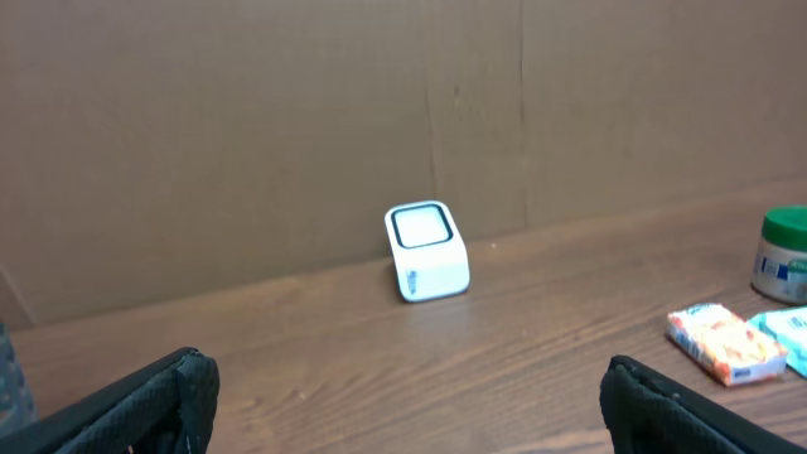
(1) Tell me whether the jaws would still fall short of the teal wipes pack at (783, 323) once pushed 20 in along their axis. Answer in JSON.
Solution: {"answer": false}
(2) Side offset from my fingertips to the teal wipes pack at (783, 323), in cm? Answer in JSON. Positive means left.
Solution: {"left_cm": -33.7}
